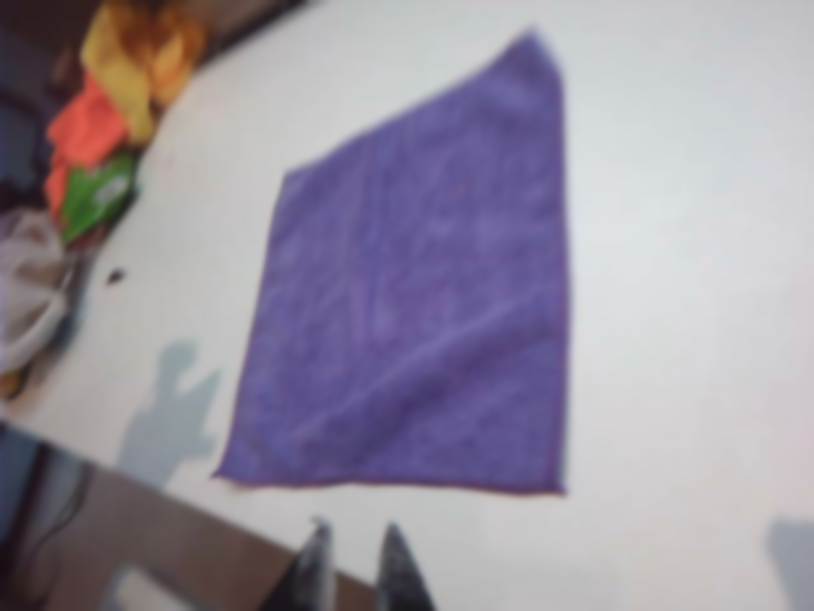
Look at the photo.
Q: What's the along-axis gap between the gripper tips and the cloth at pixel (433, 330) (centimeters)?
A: 23.5 centimeters
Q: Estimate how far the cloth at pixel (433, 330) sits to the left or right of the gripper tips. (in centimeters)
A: right by 1.6 centimeters
